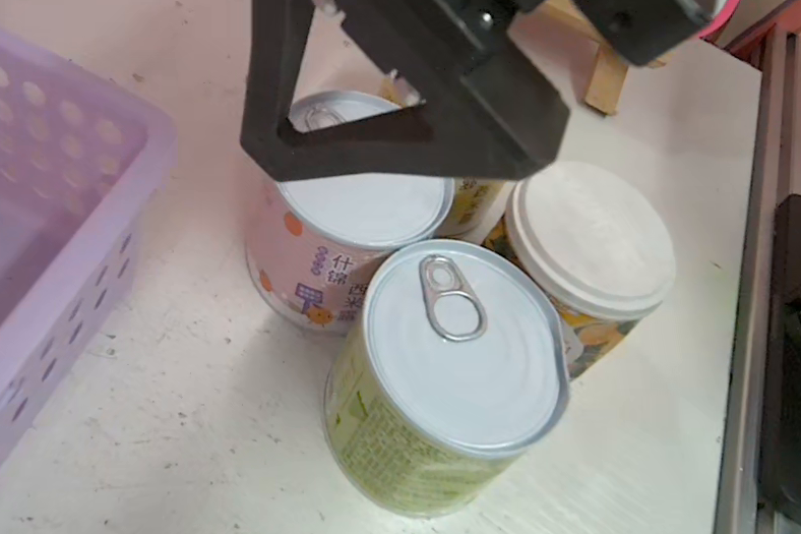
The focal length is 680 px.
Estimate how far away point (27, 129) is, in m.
0.248
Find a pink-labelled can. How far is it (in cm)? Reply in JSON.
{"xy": [327, 227], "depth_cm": 24.3}
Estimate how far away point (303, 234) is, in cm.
24.8
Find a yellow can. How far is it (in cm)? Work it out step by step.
Location: (449, 374)
Edges: (338, 460), (535, 287)
Size in the image = √((535 − 338)² + (460 − 287)²) = 262 px
Real size ≈ 9.2 cm
Depth = focal length × real size ÷ size in the image = 680 × 9.2 ÷ 262 = 23.9 cm
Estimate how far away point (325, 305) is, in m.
0.270
